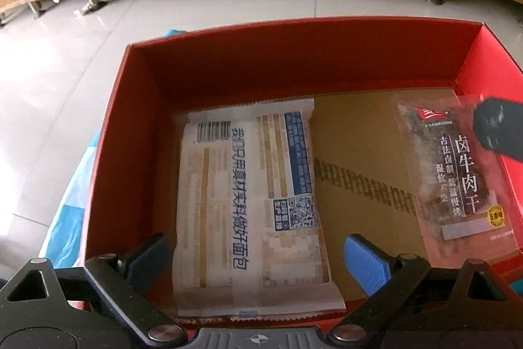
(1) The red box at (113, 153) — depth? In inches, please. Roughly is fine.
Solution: 6 in.
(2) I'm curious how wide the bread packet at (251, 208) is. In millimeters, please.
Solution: 83 mm.
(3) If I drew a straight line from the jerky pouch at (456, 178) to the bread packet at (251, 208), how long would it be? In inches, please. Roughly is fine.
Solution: 6 in.
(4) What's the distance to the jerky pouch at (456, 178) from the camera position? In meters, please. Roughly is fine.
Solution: 0.19 m.
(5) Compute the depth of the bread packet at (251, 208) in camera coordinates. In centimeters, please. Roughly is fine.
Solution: 18 cm.
